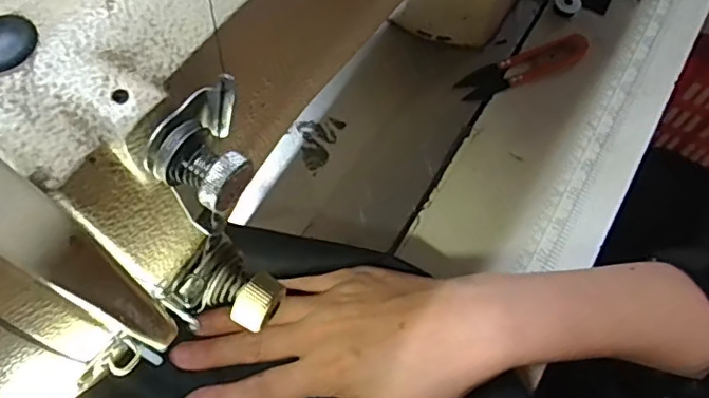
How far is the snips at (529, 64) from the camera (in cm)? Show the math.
Edge pixels: (455, 90), (587, 40)
Real span ~ 10.2 cm
Span in pixels = sqrt((587 - 455)**2 + (90 - 40)**2) = 141 px
Focal length ~ 600 px
Depth = focal length * real span / span in pixels = 600 * 10.2 / 141 = 43.4 cm
